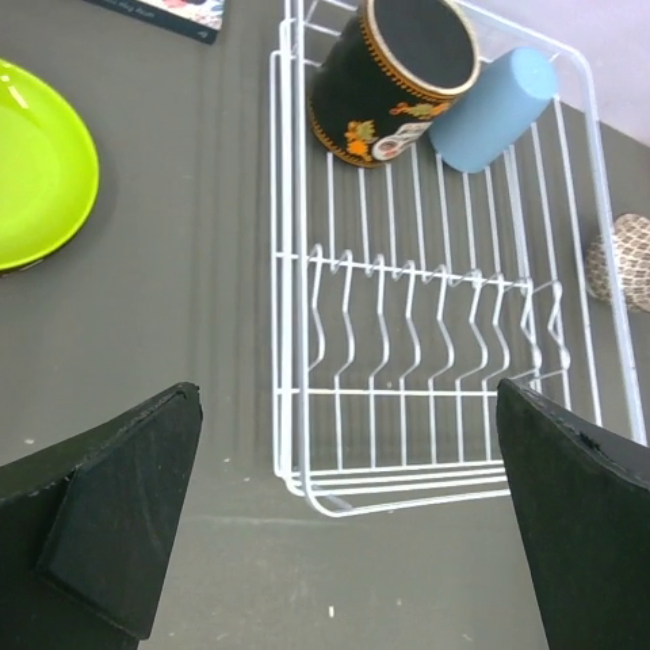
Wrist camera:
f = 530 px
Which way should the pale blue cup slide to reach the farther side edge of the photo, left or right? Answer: left
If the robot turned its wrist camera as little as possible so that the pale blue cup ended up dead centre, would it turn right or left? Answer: right
